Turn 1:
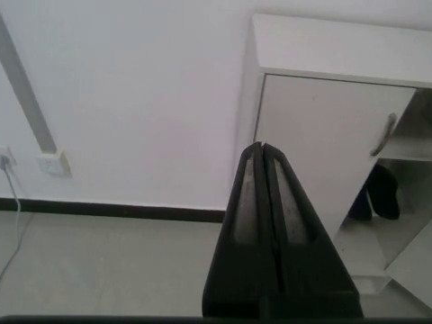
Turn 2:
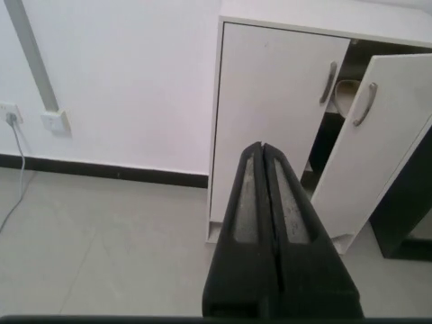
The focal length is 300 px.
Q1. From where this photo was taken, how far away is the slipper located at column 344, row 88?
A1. Roughly 71.4 cm.

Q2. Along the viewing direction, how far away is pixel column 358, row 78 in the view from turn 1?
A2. Roughly 39.8 cm.

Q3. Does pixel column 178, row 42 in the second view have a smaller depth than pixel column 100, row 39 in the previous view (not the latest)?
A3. No.

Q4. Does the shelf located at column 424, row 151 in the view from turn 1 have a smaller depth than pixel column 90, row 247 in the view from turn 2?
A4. Yes.

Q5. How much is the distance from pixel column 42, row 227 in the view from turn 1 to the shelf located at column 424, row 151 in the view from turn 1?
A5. Roughly 115.6 cm.

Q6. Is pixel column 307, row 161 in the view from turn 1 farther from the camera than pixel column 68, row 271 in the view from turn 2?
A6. No.

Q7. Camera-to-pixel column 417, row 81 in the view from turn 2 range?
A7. Roughly 55.3 cm.

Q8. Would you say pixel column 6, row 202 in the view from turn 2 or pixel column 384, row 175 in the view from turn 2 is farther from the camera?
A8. Pixel column 6, row 202 in the view from turn 2.

